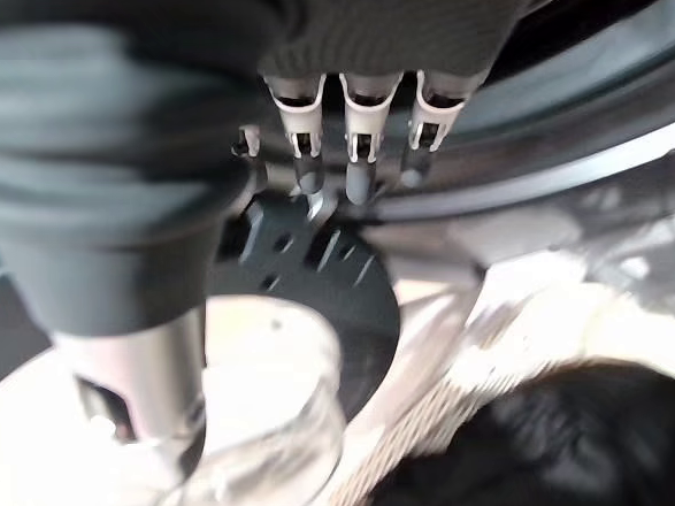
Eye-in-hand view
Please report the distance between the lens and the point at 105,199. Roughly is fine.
Approx. 5 cm

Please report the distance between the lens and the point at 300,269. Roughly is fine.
Approx. 25 cm

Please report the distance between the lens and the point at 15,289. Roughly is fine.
Approx. 17 cm

